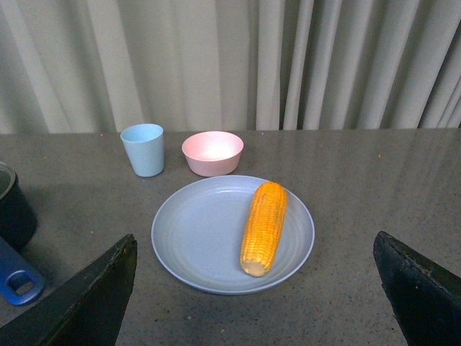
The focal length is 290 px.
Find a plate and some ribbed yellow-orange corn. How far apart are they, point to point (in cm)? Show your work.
Plate: at (199, 223), depth ≈ 43.6 cm
Ribbed yellow-orange corn: at (268, 208), depth ≈ 39.5 cm
Difference in the image plane ≈ 10.3 cm
Depth difference = 43.6 − 39.5 = 4.1 cm
Distance = √(difference in the image plane² + depth difference²) = √(10.3² + 4.1²) = 11.1 cm
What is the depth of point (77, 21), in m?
0.598
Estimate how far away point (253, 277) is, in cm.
35.2
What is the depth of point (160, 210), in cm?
42.5
